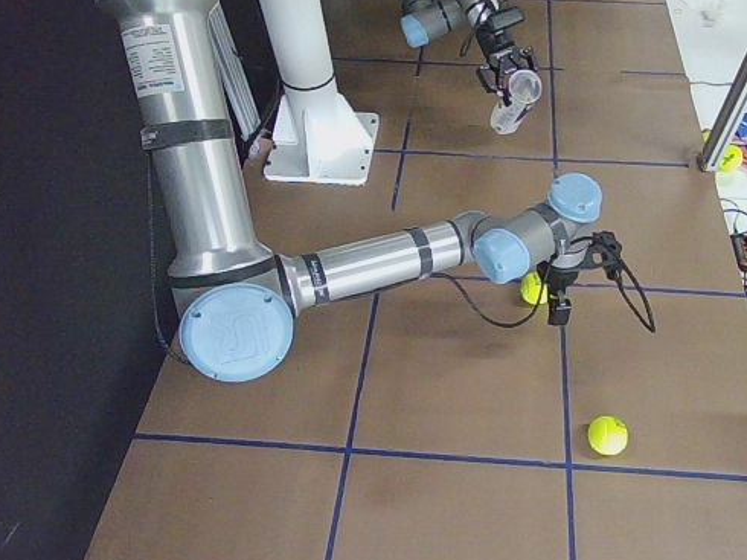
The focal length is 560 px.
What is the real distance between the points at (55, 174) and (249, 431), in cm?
52.8
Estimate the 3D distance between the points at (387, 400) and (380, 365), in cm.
7.5
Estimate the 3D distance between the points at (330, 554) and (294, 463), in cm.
17.1
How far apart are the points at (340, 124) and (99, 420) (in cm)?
83.3
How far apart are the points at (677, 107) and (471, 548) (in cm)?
129.6
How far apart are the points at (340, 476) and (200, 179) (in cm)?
60.4
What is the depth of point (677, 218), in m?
1.344
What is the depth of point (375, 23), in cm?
182.9
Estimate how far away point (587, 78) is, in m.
1.665
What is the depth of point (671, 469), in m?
1.004
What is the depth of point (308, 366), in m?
1.119
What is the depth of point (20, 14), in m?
0.779
